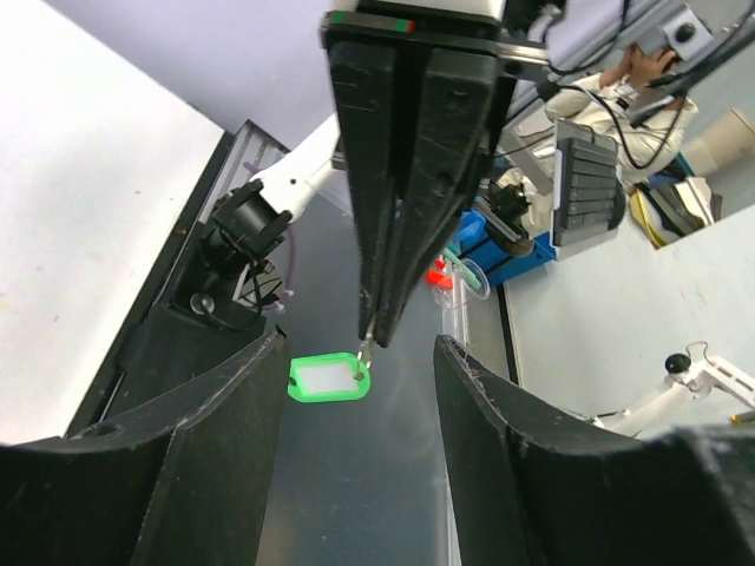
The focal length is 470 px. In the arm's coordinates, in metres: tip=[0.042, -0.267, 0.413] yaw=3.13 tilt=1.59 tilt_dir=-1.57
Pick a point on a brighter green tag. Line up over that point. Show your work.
Brighter green tag: pixel (321, 377)
Where the gripper would land: (41, 540)
Gap right in the picture: about 0.023 m
Gap up in the picture: about 0.017 m
Picture right, in the arm's axes = (cos(yaw), sin(yaw)) = (cos(3.13), sin(3.13)) = (-1.000, 0.012)
Picture up, in the arm's axes = (-sin(yaw), cos(yaw)) = (-0.012, -1.000)
Move = gap right * picture right + gap up * picture up = 0.023 * (-1.000, 0.012) + 0.017 * (-0.012, -1.000) = (-0.023, -0.017) m
Goal = tip + move = (0.042, -0.267) + (-0.023, -0.017) = (0.019, -0.284) m
Distance to move = sqrt((-0.023)^2 + (-0.017)^2) = 0.029 m
Lined up to begin with (within 0.02 m)? 0.029 >= 0.02, so no
